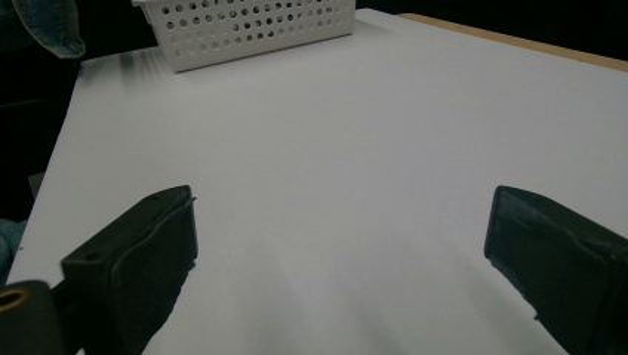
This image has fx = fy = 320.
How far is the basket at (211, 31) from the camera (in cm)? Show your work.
Physical size ≈ 24.3 cm
Edges: (156, 35), (338, 35)
Size in pixels = 338 - 156 = 182 px
Depth = focal length × physical size / size in pixels = 320 × 24.3 / 182 = 42.7 cm
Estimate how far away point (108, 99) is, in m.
0.348
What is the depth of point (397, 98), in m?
0.298
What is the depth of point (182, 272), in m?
0.081
